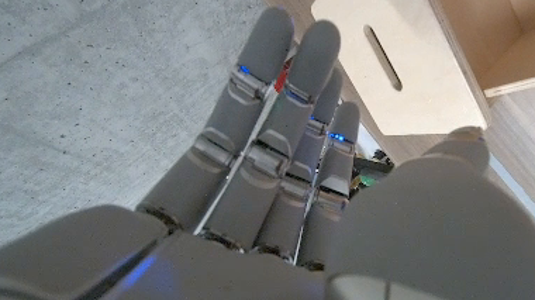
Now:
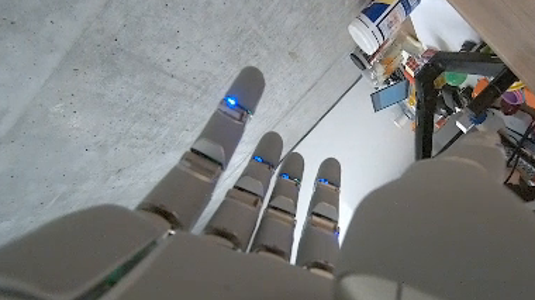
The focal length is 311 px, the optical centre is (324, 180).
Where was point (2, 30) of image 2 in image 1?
out of view
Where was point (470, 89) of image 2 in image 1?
hidden
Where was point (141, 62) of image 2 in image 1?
[23, 137]
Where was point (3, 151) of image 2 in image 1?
out of view
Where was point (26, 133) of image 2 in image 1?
out of view
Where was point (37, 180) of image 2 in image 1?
out of view
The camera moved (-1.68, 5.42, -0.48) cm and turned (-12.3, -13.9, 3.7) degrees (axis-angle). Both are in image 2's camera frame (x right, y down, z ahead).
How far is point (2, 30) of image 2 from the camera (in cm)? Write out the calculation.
Same point in image 1: out of view, so can't triangulate
Depth by eye ≈ 41.2 cm
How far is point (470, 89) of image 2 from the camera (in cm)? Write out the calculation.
Same point in image 1: hidden, so can't triangulate
Depth by eye ≈ 100.6 cm
